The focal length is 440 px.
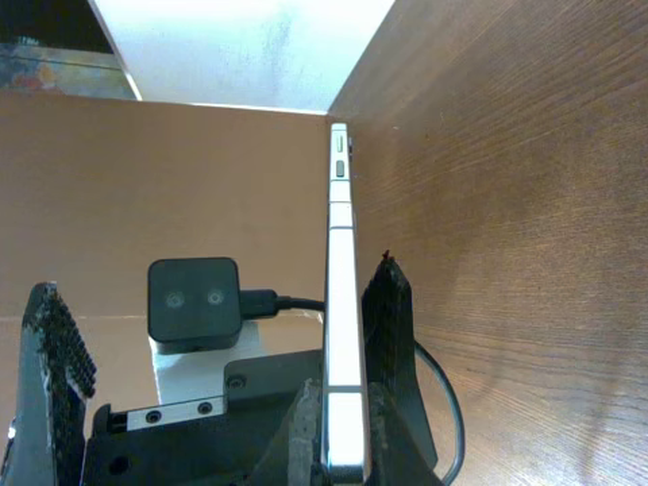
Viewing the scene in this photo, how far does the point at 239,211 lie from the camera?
0.88 meters

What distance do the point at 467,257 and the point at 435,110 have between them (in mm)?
164

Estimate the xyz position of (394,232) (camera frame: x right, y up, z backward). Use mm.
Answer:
(89, 13, -539)

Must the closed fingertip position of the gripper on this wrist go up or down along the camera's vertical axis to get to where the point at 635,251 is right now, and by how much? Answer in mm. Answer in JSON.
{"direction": "up", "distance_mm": 30}

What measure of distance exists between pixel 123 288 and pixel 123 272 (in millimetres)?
29

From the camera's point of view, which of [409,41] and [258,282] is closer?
[409,41]

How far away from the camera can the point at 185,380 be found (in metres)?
0.17

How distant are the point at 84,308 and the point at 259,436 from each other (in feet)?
2.47

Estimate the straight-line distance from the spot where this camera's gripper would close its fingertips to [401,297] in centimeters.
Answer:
6.5

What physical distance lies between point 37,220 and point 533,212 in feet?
2.71

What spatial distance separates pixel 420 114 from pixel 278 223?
0.47 metres

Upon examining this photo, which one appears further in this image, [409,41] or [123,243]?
[123,243]

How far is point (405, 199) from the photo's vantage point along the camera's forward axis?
1.669ft

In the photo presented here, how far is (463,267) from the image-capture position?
0.38 metres

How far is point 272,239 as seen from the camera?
0.88 m

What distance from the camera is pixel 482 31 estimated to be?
35.8 cm

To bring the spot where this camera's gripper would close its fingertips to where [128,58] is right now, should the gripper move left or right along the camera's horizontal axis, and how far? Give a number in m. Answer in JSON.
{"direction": "left", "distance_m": 0.319}

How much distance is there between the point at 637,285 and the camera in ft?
0.69

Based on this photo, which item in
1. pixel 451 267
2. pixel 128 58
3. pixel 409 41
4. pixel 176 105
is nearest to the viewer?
pixel 451 267

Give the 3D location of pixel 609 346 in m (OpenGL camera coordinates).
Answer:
(0.154, -0.056, -0.225)

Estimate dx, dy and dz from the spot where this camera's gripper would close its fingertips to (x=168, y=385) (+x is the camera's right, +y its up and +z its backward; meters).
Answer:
(-0.064, -0.019, -0.073)

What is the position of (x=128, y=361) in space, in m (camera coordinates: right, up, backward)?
(-0.340, -0.207, -0.792)

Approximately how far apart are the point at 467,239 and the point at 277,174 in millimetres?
592

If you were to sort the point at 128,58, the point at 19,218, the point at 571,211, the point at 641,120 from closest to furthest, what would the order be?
the point at 641,120, the point at 571,211, the point at 128,58, the point at 19,218

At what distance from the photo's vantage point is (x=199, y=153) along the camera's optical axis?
0.88m

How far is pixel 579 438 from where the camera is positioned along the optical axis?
0.24 metres

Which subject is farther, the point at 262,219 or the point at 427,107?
the point at 262,219
